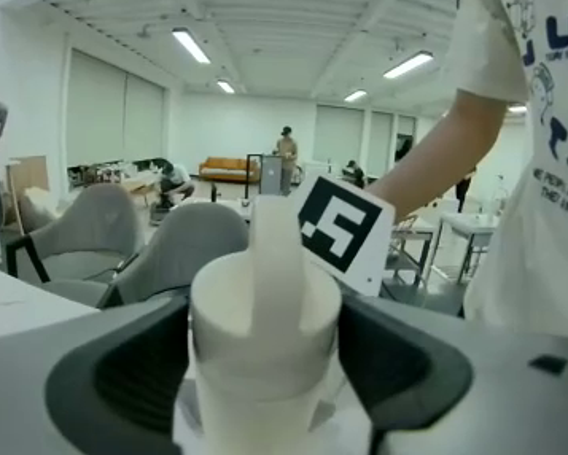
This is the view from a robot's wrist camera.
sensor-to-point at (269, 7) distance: 1.98m.
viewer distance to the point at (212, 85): 4.75m.
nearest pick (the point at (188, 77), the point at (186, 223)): The point at (186, 223).
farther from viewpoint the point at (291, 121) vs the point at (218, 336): The point at (291, 121).
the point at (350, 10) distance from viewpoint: 1.94m.
